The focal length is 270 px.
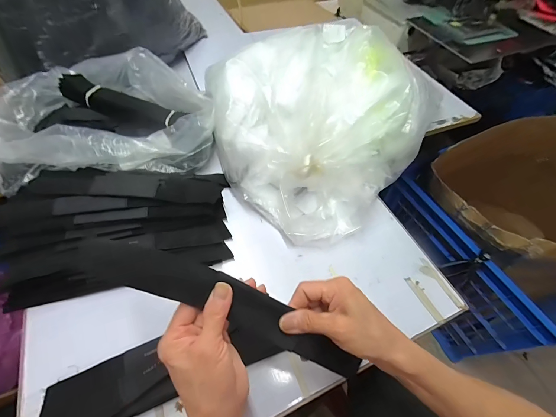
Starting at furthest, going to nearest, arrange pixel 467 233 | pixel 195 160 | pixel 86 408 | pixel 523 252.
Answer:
pixel 467 233 → pixel 523 252 → pixel 195 160 → pixel 86 408

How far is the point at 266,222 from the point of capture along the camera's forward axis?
1.650 feet

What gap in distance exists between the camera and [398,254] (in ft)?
1.532

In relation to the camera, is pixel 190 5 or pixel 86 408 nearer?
pixel 86 408

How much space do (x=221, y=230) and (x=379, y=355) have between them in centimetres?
30.9

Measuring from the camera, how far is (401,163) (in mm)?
552

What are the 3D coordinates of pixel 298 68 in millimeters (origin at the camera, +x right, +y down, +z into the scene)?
(33, -231, 450)

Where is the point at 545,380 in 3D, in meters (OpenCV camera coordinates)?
(1.406, 0.904, 1.435)

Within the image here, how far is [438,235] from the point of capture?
898mm

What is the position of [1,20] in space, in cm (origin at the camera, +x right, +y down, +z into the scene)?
(-58.6, -39.9, 57.9)

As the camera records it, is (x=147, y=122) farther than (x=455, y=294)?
Yes

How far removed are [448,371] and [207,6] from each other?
1250 millimetres

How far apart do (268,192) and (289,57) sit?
23.4 centimetres

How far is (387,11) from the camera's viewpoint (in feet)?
2.847

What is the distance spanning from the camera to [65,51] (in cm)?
58.4

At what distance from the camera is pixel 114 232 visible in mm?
430

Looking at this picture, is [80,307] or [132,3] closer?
[80,307]

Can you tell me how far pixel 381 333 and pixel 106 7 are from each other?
0.763m

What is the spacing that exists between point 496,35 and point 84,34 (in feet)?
3.385

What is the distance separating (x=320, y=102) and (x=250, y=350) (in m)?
0.355

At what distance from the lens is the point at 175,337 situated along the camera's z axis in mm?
239

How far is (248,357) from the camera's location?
0.900 feet

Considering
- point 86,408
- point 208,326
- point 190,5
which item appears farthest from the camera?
point 190,5
